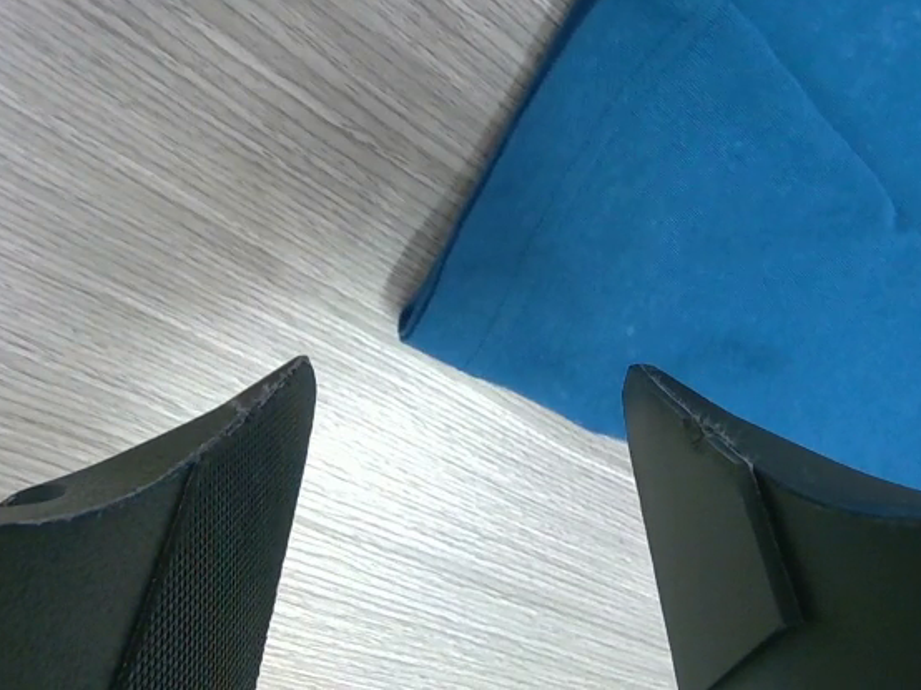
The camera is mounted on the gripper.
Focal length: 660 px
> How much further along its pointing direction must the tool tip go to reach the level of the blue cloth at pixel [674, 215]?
6.0cm.
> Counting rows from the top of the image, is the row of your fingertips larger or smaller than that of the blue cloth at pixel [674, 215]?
Larger.
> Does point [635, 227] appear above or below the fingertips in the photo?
Above.
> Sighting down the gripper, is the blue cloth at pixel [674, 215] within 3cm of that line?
No.
